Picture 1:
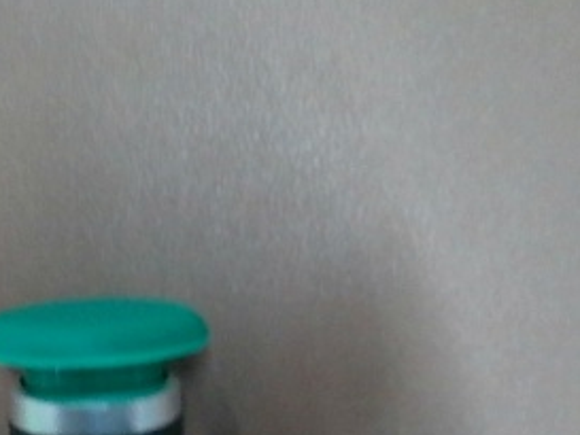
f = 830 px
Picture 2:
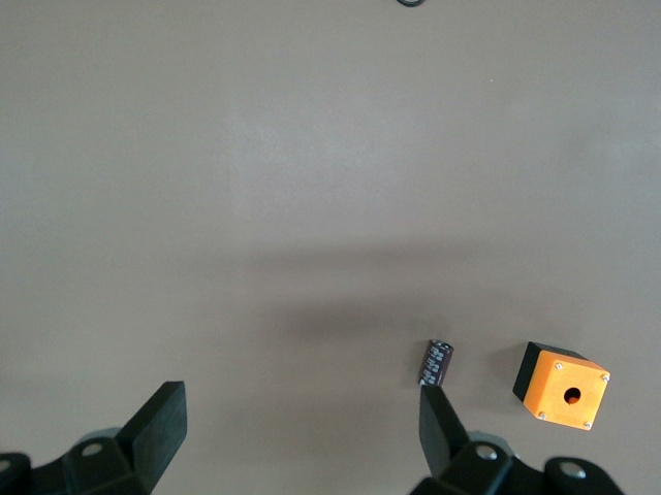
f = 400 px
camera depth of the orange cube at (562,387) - 18.8in
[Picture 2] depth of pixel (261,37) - 18.7in
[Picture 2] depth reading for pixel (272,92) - 19.1in
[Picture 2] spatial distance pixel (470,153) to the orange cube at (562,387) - 12.1in
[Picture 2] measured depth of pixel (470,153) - 19.6in
